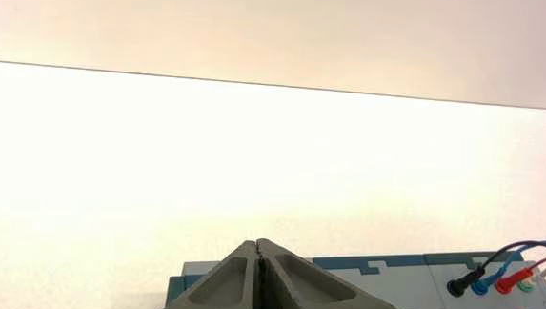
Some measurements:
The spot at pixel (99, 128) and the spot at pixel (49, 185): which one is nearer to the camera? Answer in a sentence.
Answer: The spot at pixel (49, 185) sits closer.
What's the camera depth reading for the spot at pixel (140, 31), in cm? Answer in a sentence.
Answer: The camera is 47.8cm from the spot at pixel (140, 31).
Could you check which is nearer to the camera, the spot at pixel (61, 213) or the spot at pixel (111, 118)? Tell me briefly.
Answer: Looks like the spot at pixel (61, 213).
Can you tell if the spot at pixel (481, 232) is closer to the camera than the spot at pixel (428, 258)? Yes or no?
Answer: no
